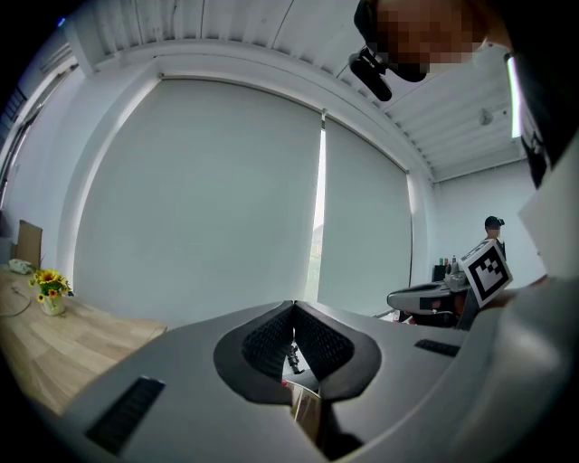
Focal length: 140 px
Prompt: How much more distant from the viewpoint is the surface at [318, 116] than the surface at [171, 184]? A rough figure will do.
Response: 48 centimetres.

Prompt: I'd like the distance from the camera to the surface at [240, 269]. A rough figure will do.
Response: 78 centimetres.

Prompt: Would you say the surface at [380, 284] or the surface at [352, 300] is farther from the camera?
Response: The surface at [380, 284].

